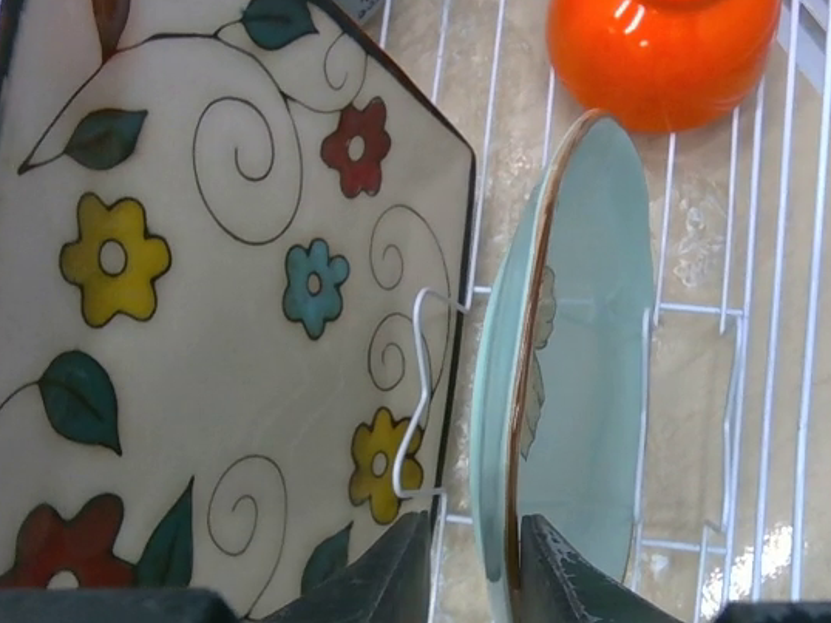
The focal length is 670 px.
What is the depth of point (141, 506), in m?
0.179
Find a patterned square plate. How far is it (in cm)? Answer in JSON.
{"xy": [172, 289], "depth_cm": 18.6}
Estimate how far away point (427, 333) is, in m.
0.308
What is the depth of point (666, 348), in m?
0.337
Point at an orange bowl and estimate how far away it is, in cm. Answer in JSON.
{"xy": [658, 44], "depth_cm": 28.6}
